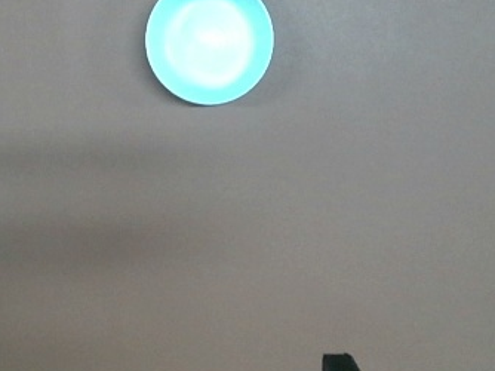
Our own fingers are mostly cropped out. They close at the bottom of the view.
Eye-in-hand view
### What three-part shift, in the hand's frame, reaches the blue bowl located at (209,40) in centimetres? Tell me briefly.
3.2cm right, 12.6cm up and 42.4cm forward from the fingertips.

